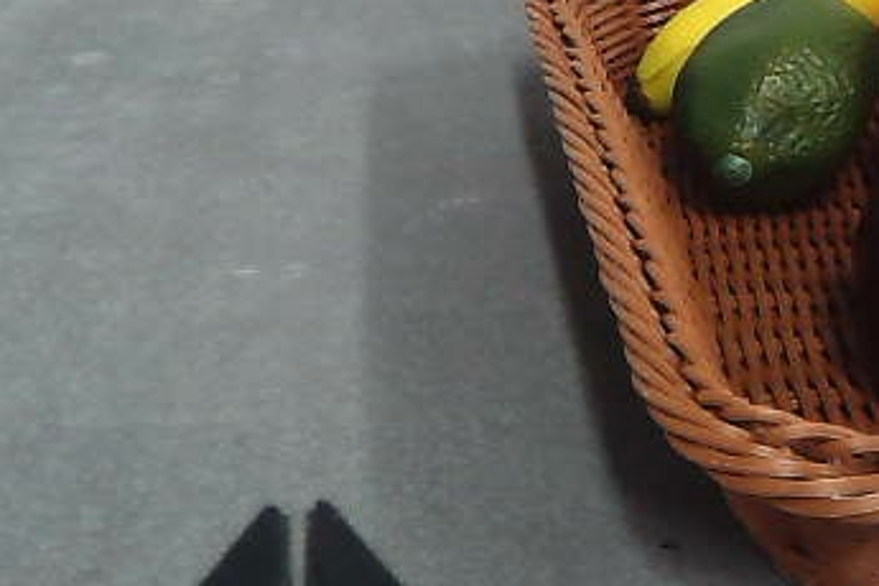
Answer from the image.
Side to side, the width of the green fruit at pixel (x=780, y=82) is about 67 mm.
